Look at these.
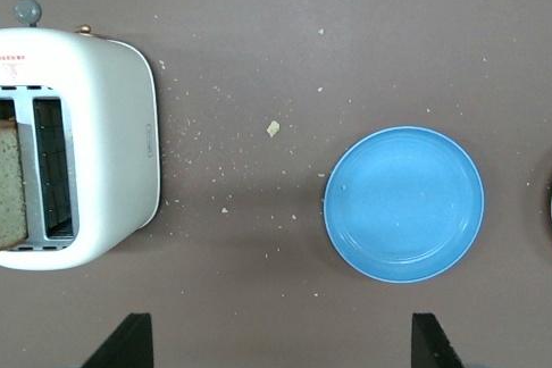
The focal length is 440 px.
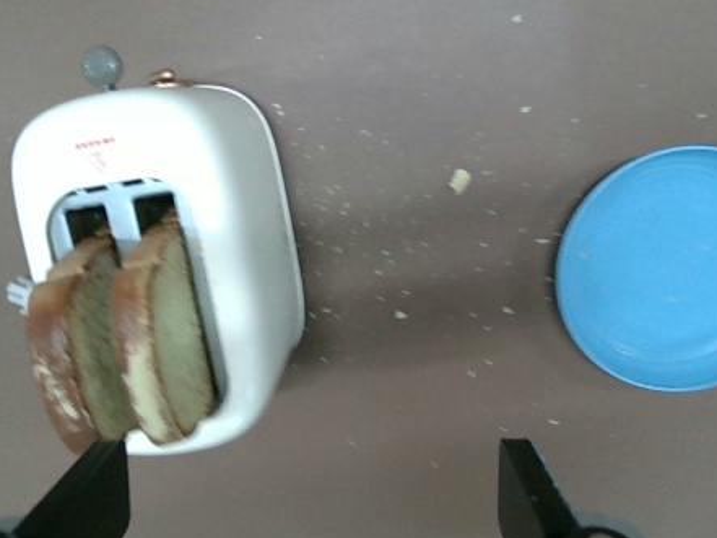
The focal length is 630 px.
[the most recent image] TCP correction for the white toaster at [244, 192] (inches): left by 2.2 / up by 2.2
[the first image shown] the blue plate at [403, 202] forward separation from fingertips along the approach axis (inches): 15.5
